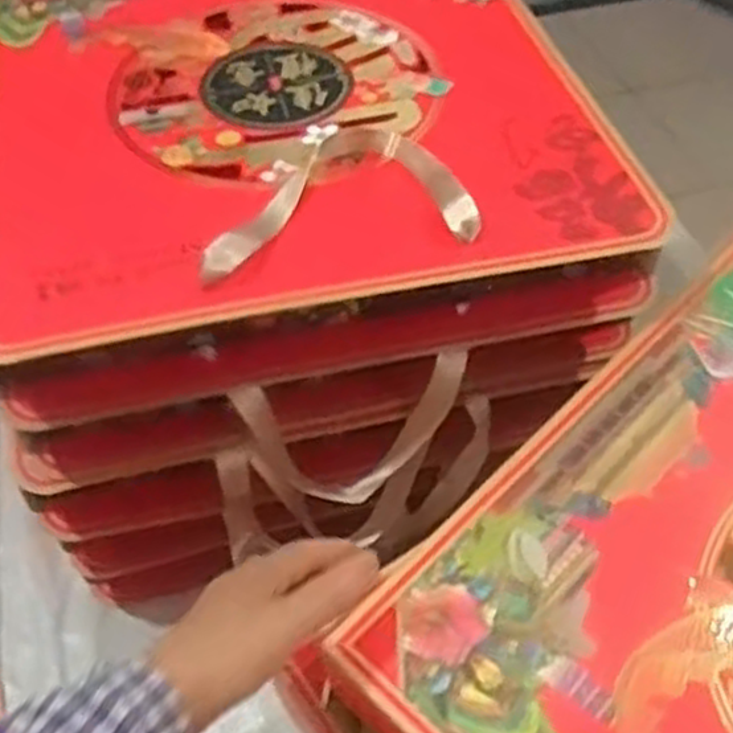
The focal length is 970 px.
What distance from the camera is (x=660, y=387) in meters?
0.598

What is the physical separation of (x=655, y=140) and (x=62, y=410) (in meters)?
1.926

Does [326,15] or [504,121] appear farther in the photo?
[326,15]

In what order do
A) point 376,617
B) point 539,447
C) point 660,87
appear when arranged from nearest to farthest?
point 376,617 < point 539,447 < point 660,87

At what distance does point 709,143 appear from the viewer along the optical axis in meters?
2.170

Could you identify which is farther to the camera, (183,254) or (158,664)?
(183,254)

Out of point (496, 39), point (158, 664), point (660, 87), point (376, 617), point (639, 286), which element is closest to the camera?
point (158, 664)

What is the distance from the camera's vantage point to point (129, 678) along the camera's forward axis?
420 mm

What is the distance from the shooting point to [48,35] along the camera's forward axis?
0.755 metres

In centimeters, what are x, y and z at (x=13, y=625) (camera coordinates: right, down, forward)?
(-27.0, 19.8, 74.9)

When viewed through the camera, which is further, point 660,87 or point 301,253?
point 660,87

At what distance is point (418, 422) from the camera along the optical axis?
2.128 feet

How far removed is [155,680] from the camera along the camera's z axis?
0.425m

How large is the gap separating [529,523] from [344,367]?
161mm

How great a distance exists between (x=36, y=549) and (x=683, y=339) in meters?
0.517

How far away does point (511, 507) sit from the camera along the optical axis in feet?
1.820

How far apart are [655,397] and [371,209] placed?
0.212 m

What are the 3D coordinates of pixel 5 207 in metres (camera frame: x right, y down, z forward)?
(-0.232, -0.103, 0.616)

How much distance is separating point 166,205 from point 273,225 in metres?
0.076

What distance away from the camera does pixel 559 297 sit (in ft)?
2.096

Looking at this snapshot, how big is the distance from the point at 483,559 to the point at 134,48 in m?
0.474

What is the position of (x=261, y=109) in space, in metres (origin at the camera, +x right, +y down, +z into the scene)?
(-0.075, -0.184, 0.685)

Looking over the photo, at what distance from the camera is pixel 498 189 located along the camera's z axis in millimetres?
619
